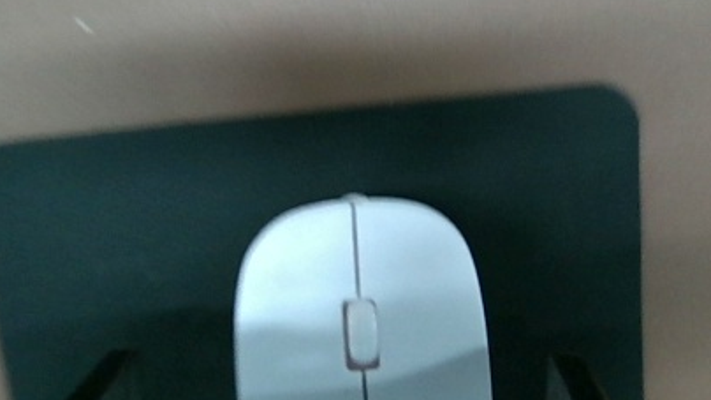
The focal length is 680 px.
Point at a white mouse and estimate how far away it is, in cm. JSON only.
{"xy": [359, 328], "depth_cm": 15.7}
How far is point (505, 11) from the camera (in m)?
0.159
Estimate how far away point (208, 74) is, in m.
0.158
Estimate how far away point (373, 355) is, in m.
0.157
